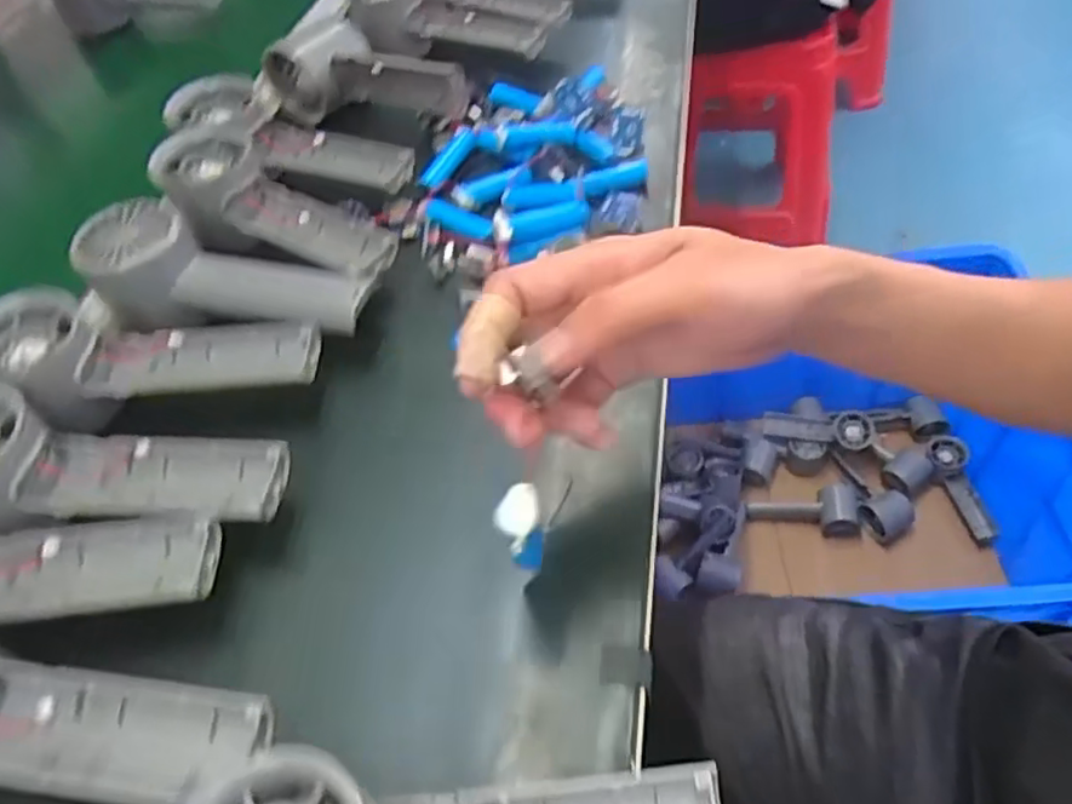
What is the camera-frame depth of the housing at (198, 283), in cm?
40.3
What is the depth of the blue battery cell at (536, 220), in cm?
44.5
